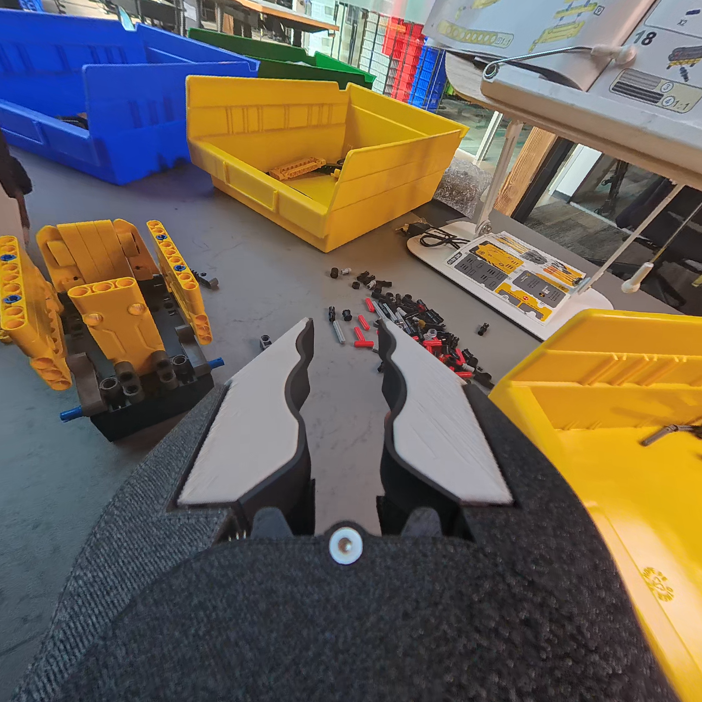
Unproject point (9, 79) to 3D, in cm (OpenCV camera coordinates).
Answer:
(-40.2, -32.0, 35.1)

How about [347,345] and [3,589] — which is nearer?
[3,589]

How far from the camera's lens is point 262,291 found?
0.868 feet

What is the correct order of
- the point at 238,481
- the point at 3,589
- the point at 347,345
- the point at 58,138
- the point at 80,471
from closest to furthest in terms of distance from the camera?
the point at 238,481 < the point at 3,589 < the point at 80,471 < the point at 347,345 < the point at 58,138

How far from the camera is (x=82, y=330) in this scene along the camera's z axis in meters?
0.172

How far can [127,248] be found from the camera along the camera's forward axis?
0.597 ft

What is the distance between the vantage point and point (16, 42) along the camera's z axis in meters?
0.346

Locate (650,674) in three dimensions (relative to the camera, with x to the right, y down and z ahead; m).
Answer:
(0.042, 0.045, 0.042)

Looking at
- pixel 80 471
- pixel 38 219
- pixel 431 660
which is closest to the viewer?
pixel 431 660

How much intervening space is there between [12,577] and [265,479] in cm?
14.5

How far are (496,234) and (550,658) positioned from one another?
1.655 ft

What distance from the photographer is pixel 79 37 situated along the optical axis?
15.58 inches

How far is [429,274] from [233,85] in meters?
0.306

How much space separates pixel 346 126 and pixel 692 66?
42.7 cm

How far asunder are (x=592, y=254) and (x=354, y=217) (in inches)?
109.36

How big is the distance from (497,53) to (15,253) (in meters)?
0.368

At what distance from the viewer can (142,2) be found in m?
1.622

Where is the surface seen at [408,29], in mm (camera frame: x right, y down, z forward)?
(743, -4136, 3868)

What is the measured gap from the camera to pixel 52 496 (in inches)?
5.55

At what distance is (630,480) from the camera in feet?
0.674

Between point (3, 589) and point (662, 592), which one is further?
point (662, 592)

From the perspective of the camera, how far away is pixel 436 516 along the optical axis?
0.059 metres

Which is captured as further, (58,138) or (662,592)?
(58,138)
